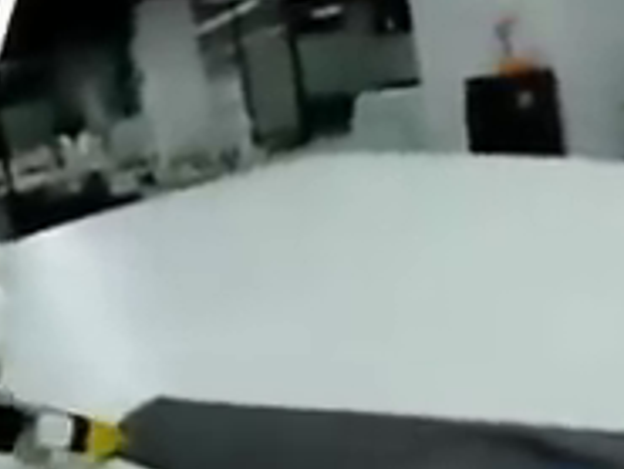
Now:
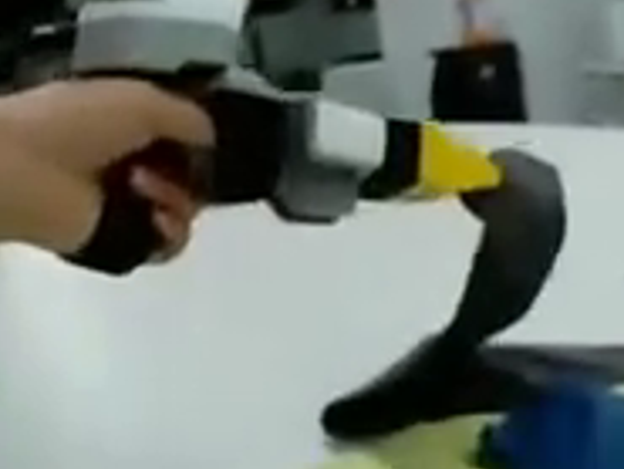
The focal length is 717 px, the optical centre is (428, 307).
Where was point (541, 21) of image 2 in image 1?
[579, 49]
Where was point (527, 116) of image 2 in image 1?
[565, 147]
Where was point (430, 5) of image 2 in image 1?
[467, 31]
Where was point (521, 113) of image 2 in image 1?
[558, 143]
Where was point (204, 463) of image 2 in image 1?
out of view
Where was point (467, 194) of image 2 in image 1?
moved
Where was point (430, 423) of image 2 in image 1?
out of view
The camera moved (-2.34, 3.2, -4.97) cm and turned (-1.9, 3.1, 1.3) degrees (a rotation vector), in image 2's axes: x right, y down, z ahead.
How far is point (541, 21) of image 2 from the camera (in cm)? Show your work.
Same point in image 1: (579, 49)
Lens distortion: too large to triangulate
Depth ≈ 288.2 cm
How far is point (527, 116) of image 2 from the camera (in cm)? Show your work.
Same point in image 1: (565, 147)
Lens distortion: small
With the camera's turn undone = (565, 147) rotated by (1.9, -3.1, -1.3) degrees = (522, 121)
Shift in x = 522 − 527 = -5 px, too small to triangulate
Depth ≈ 290.8 cm
